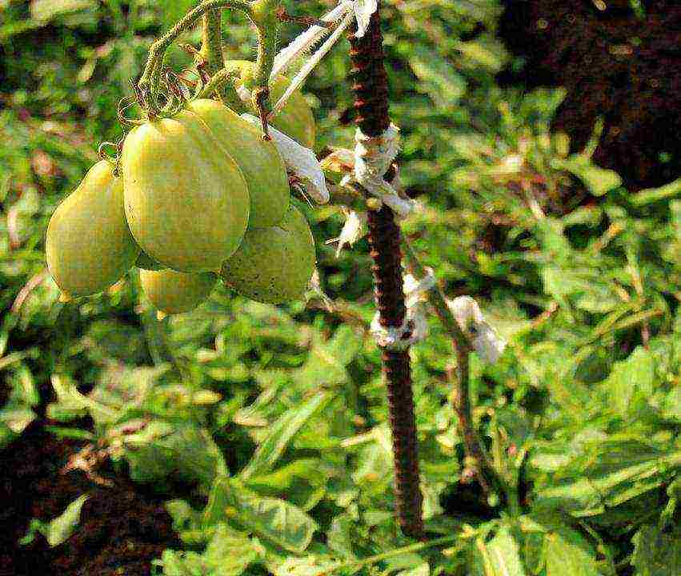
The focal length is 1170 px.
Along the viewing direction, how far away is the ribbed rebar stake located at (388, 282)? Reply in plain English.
Judging by eye, the ribbed rebar stake located at (388, 282) is 731 millimetres from the camera.

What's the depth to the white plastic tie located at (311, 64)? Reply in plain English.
The camera is separated from the white plastic tie located at (311, 64) by 576 millimetres.

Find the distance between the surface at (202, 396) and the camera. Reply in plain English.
The estimated depth of the surface at (202, 396) from the camera is 1073 millimetres.

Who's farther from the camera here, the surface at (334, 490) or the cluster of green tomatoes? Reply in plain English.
Of the surface at (334, 490) and the cluster of green tomatoes, the more distant from the viewpoint is the surface at (334, 490).

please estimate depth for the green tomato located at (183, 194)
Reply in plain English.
Measured from the camera, the green tomato located at (183, 194) is 519 millimetres away.

